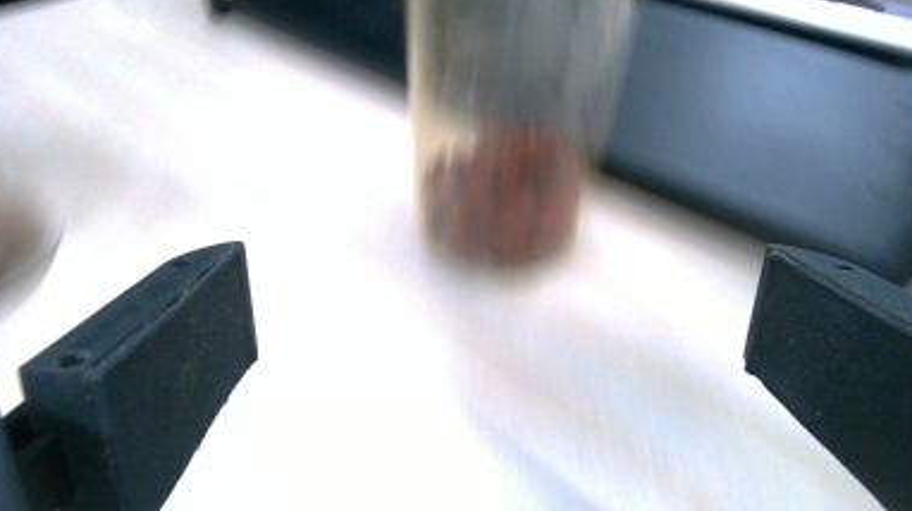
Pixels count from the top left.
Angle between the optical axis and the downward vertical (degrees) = 44
